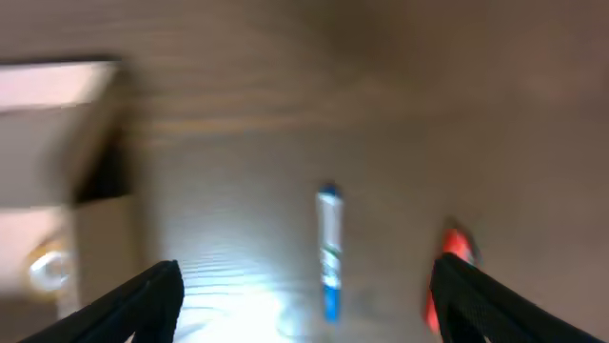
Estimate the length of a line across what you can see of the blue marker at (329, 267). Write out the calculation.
Physical span ≈ 14.8 cm
Edges: (329, 184), (329, 321)
Span in pixels = 321 − 184 = 137 px
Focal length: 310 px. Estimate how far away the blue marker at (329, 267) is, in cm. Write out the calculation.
Distance = focal length × physical span ÷ span in pixels = 310 × 14.8 ÷ 137 = 33.5 cm
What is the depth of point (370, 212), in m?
0.330
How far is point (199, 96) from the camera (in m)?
0.315
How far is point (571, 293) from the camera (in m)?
0.346
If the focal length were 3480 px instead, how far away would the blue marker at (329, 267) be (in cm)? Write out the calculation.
Distance = focal length × physical span ÷ span in pixels = 3480 × 14.8 ÷ 137 = 375.9 cm
